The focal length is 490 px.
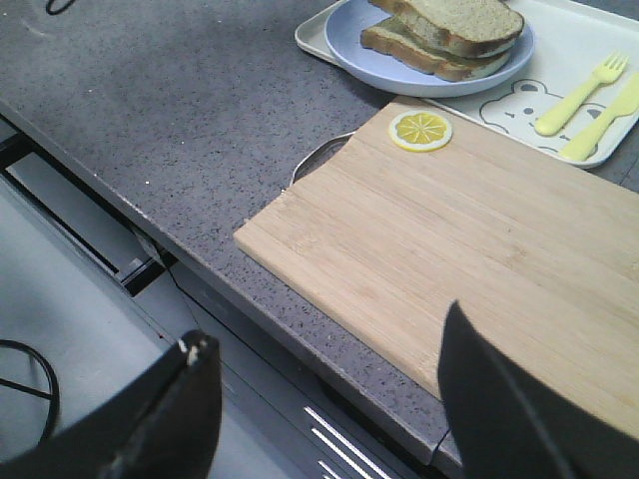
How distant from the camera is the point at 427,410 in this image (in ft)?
1.048

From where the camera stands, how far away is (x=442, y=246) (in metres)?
0.380

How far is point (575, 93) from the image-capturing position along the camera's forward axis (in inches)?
19.43

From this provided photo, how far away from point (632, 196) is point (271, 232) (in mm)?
292

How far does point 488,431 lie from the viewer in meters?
0.086

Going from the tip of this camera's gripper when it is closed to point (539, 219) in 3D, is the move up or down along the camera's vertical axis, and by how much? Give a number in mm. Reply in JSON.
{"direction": "up", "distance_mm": 39}

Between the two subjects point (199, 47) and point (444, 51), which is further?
point (199, 47)

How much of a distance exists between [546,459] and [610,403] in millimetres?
286

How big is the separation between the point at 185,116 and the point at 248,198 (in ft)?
0.482

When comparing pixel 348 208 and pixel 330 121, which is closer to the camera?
pixel 348 208

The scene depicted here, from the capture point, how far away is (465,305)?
0.347 meters

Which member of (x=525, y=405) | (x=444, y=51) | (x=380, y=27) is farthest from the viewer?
(x=380, y=27)

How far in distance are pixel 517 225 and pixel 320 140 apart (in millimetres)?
205

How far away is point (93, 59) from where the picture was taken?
0.617m

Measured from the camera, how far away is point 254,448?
1.094 metres

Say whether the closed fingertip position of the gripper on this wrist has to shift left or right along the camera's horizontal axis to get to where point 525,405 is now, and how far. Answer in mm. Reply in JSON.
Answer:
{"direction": "right", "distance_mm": 30}

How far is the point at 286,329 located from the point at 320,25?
419 mm

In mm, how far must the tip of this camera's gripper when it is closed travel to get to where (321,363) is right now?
243

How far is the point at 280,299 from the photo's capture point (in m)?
0.378

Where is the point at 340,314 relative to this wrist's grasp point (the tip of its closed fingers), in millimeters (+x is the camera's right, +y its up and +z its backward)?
(15, -30, -236)

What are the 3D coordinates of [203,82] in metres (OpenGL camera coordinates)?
(-0.131, 0.168, -0.570)

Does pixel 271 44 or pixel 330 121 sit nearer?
pixel 330 121

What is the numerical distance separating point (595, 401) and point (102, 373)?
4.103ft

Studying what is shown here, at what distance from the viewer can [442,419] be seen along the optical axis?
0.315m

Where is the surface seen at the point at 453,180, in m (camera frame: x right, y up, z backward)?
(0.118, 0.041, -0.423)

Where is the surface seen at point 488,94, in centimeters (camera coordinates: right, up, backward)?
(17.9, 13.9, -51.5)

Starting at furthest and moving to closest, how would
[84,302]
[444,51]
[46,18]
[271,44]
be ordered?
[84,302] → [46,18] → [271,44] → [444,51]
